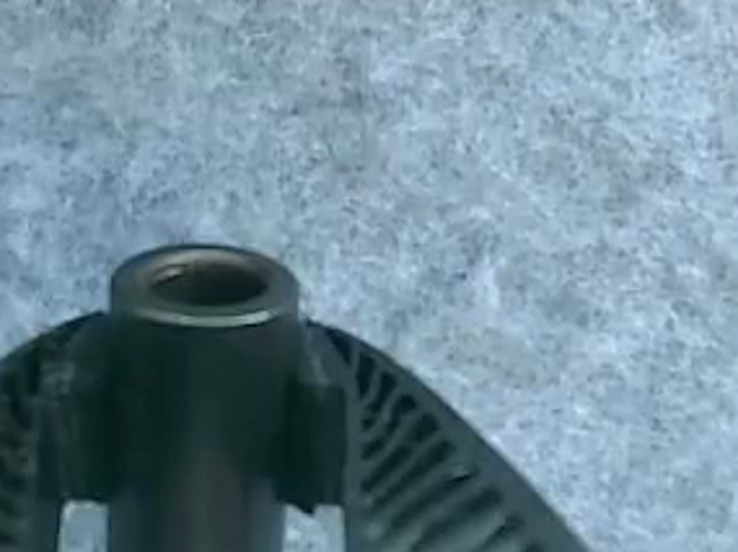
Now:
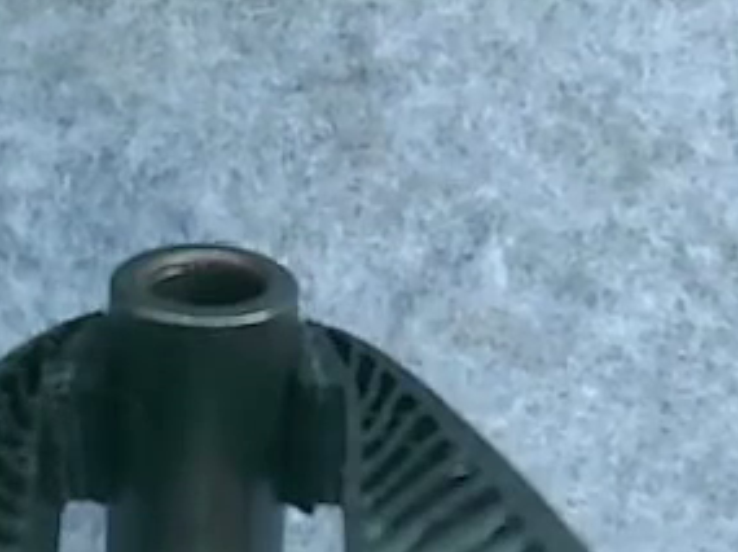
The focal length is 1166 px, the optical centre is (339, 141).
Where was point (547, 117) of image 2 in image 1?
[539, 140]
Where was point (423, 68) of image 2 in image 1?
[417, 93]
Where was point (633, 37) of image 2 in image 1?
[623, 62]
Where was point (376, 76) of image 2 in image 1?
[371, 100]
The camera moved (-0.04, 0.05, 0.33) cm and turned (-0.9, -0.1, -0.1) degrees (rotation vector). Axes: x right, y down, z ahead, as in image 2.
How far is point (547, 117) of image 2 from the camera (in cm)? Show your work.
Same point in image 1: (539, 140)
Lens distortion: small
Corrected for the turn = (539, 140) rotated by (0.9, 0.1, 0.1) degrees = (541, 122)
Shift in x = 541 - 547 = -6 px, too small to triangulate
Depth ~ 15.4 cm
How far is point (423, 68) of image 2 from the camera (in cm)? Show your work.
Same point in image 1: (417, 93)
Lens distortion: small
Corrected for the turn = (417, 93) rotated by (0.9, 0.1, 0.1) degrees = (419, 75)
Shift in y = 75 - 68 = 7 px, too small to triangulate
Depth ~ 15.4 cm
